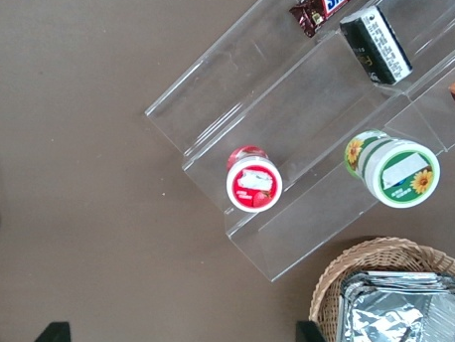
If this photo were mirrored left-to-right, would the green gum at pixel x=396, y=169 appear on the left or right of the red gum at pixel x=252, y=180? Return JSON.
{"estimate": "left"}
Which way would a fan aimed from the red gum at pixel x=252, y=180 at the green gum at pixel x=396, y=169 push the air, right or left as seen by the camera? Return JSON.
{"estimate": "right"}
